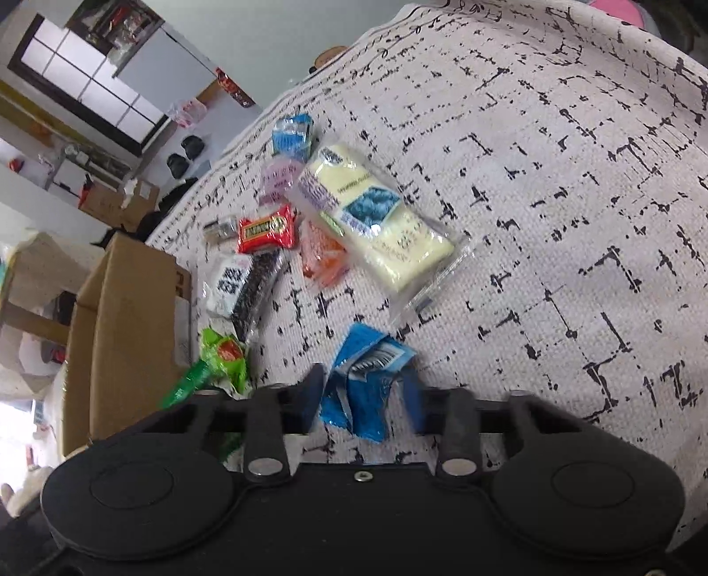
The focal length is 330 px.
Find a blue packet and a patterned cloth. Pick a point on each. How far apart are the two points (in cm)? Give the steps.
Blue packet: at (370, 360), depth ~ 15.8 cm
Patterned cloth: at (547, 129), depth ~ 15.5 cm
Offset in the image plane ~ 16.6 cm
Depth offset = 15.8 - 15.5 = 0.3 cm
Distance = sqrt(offset in the image plane**2 + depth offset**2) = sqrt(16.6**2 + 0.3**2) = 16.6 cm
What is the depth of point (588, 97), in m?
0.143
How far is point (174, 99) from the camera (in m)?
1.821
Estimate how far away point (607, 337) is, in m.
0.112
